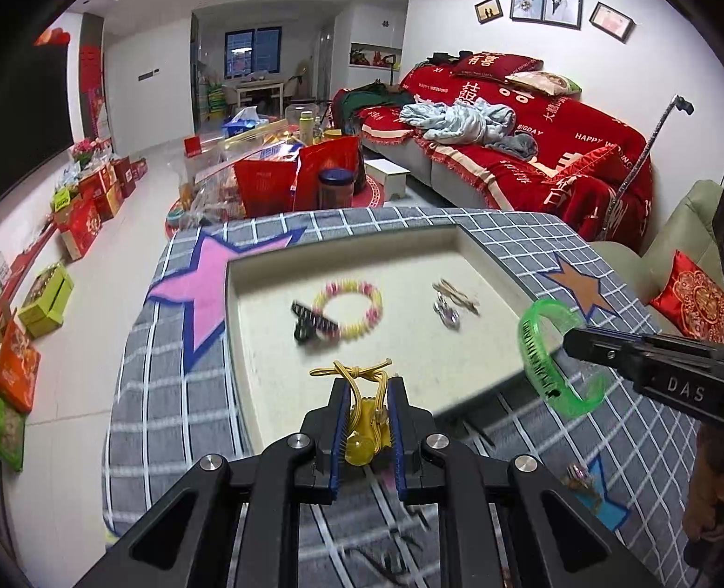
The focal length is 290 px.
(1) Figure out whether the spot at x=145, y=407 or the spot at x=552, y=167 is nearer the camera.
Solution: spot at x=145, y=407
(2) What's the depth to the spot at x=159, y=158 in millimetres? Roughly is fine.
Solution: 2724
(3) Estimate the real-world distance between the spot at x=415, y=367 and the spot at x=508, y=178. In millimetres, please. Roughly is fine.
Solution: 1154
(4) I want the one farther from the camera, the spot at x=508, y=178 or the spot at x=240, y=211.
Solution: spot at x=508, y=178
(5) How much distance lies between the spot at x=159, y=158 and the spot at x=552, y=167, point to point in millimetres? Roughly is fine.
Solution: 4093
